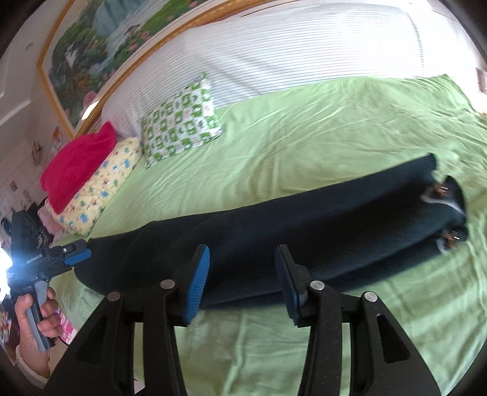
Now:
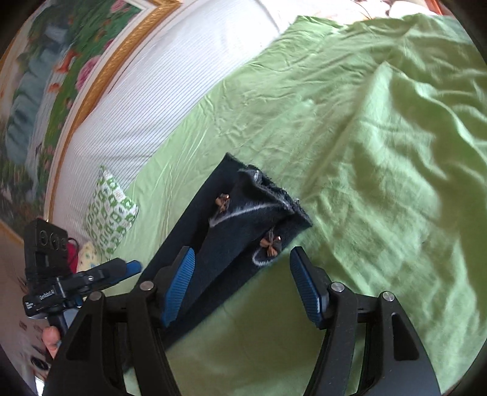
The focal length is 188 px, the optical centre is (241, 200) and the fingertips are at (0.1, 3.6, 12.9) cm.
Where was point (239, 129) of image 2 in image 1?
[392, 132]
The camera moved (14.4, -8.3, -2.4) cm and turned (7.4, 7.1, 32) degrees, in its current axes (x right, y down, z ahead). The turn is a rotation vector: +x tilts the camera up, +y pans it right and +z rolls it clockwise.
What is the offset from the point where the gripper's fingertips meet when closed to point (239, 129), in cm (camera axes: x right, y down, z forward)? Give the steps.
Match in image 1: (392, 132)
Lens distortion: too large to triangulate
Depth by eye ~ 29.5 cm
Right of the camera ~ -0.3 cm
Down from the camera ~ -11.8 cm
From the fingertips = (right, down, depth) - fingertips = (-0.3, -11.8, 29.5) - (0.1, 3.6, 12.9) = (-0.4, -15.4, 16.6) cm
Between the fingers? no
